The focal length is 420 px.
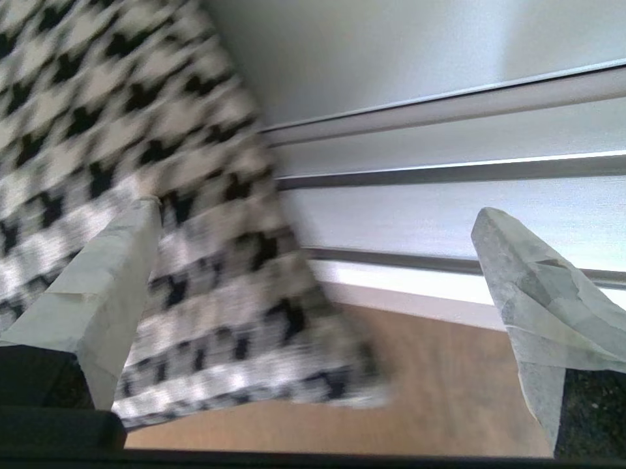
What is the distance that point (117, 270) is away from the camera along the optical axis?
9.1 cm

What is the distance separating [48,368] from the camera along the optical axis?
67 millimetres

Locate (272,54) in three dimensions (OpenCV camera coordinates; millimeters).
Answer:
(-21, -90, 208)

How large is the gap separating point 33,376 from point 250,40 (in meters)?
0.193

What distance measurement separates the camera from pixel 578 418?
78mm

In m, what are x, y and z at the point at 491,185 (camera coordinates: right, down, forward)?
(0.073, -0.020, 0.178)

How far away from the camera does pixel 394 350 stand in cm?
29.5

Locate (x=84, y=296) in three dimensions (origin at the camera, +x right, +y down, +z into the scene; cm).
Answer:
(-4.7, 1.3, 8.3)

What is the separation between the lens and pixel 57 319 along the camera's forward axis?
7.7 cm

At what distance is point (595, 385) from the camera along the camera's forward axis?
2.92 inches

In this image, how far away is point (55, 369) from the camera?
2.62 inches

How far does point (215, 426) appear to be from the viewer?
48.3 centimetres

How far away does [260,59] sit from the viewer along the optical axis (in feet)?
0.701
